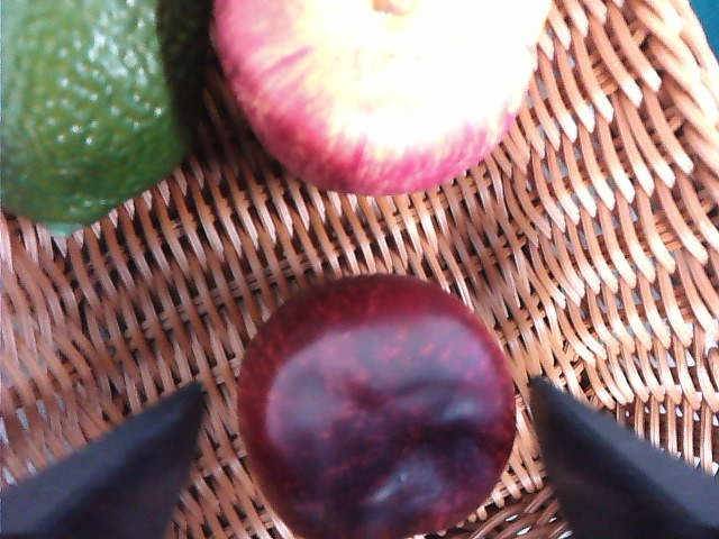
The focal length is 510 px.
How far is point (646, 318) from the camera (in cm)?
13.9
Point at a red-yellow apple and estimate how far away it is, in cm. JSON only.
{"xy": [381, 84], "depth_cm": 9.3}
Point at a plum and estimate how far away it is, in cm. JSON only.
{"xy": [376, 405], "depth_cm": 9.3}
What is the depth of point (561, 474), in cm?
10.5
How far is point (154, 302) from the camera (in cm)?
14.7
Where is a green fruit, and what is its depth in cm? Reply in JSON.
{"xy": [80, 101], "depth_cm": 10.1}
